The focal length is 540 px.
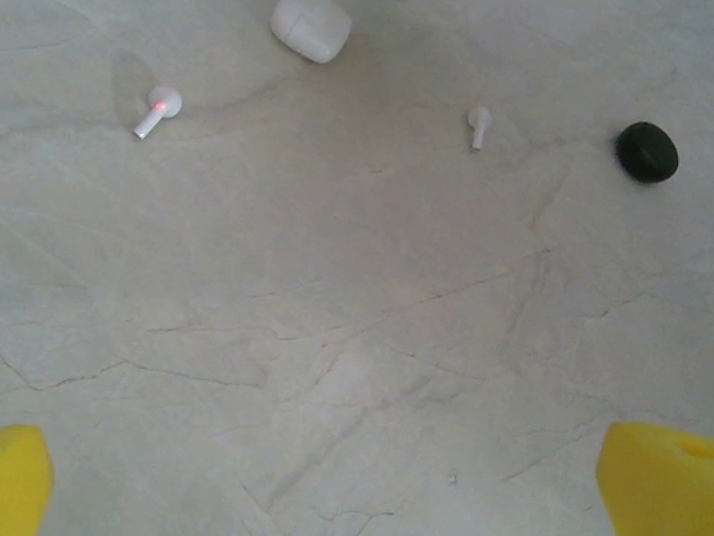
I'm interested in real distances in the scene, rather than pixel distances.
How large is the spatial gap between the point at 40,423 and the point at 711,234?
47.8cm

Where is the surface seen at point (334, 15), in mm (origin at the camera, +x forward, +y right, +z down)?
(322, -13, -152)

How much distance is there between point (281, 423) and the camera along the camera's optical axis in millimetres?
243

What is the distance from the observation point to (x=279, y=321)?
0.260 meters

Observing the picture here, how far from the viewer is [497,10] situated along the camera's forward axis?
0.431 metres

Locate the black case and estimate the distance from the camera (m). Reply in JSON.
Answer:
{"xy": [645, 149], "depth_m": 0.414}

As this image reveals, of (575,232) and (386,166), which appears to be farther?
(575,232)

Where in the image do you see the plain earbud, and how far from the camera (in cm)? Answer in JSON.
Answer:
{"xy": [481, 127], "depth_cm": 35.9}

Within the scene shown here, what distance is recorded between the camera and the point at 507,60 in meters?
0.413

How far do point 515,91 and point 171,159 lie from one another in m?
0.262

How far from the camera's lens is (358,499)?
9.72 inches

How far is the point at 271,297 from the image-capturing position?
262mm

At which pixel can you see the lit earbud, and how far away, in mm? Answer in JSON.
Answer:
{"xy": [156, 111], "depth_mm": 260}

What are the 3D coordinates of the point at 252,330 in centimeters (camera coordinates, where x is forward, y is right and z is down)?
(25.2, -4.9, 2.9)

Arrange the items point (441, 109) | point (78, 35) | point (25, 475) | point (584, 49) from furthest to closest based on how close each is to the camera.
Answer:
point (584, 49) → point (441, 109) → point (78, 35) → point (25, 475)

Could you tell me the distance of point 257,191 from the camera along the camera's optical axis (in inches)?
10.97

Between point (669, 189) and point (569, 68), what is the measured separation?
125 mm

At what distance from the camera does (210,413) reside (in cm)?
23.1

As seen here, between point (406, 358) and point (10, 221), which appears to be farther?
point (406, 358)

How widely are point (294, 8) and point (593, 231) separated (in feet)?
0.808
